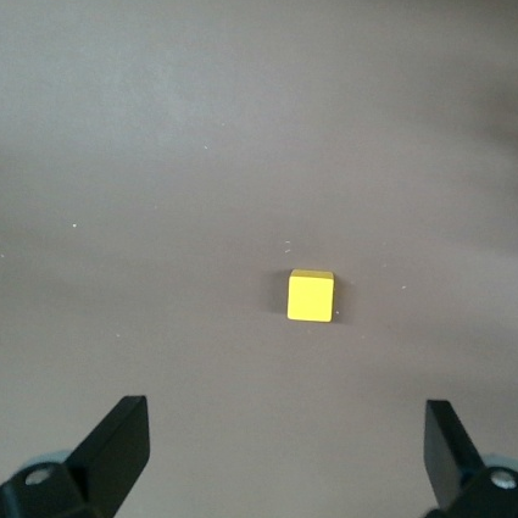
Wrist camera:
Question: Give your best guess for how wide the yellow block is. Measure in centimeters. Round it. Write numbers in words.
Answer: five centimetres

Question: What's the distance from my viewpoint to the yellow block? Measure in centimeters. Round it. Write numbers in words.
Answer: fifty-three centimetres

